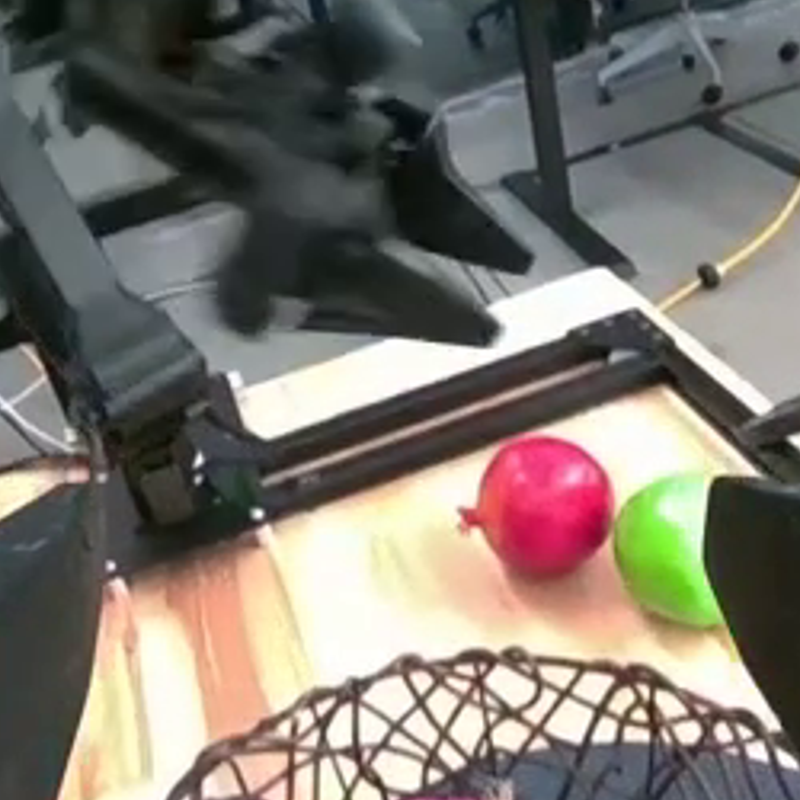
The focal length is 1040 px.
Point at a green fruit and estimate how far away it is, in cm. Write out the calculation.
Location: (660, 523)
Endpoints: (659, 482), (671, 619)
Span in the image = √((671 − 659)² + (619 − 482)²) = 138 px
Physical span ≈ 7.2 cm
Distance from the camera = focal length × physical span ÷ span in the image = 1040 × 7.2 ÷ 138 = 54.3 cm
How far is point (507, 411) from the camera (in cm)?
75.8
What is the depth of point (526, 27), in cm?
272.4
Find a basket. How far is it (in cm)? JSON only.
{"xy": [638, 769], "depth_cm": 44.3}
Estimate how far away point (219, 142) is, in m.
0.405
